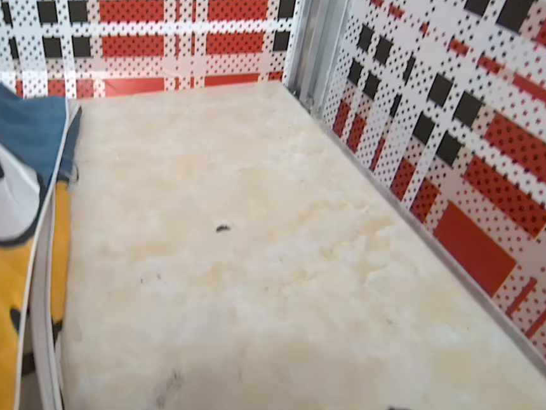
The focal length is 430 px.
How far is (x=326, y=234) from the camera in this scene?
1.085 ft

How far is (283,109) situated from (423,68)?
0.452ft

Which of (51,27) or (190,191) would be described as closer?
(190,191)

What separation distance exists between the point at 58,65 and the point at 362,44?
1.041ft

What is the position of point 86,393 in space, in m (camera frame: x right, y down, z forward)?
(-0.094, 0.089, 0.198)

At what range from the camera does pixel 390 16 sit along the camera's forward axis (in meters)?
0.43

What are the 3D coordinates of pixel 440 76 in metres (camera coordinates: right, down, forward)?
(0.129, -0.098, 0.396)

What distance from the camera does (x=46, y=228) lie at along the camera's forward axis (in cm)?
23.6

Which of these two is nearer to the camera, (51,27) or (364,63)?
(51,27)

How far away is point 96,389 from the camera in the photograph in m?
0.20

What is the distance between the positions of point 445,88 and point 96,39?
330mm

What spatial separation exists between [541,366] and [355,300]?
132 millimetres

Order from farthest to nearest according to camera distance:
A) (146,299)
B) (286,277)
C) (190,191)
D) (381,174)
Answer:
1. (381,174)
2. (190,191)
3. (286,277)
4. (146,299)

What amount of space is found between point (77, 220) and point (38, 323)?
0.341 feet

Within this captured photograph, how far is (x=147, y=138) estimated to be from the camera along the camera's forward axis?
39.4 centimetres

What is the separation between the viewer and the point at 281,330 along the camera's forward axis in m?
0.26

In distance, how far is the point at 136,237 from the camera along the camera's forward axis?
28.5 cm

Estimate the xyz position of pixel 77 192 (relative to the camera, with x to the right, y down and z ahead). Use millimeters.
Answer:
(-152, -9, 309)

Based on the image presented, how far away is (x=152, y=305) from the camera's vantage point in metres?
0.25

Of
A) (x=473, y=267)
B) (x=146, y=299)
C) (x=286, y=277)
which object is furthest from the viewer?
(x=473, y=267)

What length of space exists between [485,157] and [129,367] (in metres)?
0.30

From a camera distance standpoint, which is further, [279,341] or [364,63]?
[364,63]

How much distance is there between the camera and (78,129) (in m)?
0.37
